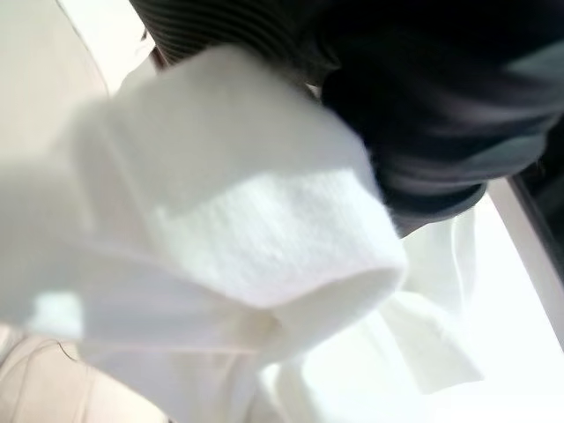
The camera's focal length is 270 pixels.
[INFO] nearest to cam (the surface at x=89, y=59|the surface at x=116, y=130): the surface at x=116, y=130
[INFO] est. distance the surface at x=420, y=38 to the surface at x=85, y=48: 749 millimetres
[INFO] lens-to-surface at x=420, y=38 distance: 38 millimetres
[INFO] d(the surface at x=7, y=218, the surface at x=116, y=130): 40 millimetres
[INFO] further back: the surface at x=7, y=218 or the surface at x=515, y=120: the surface at x=7, y=218
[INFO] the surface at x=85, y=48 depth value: 551 millimetres
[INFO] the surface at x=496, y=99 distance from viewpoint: 41 millimetres
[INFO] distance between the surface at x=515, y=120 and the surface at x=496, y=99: 8 millimetres
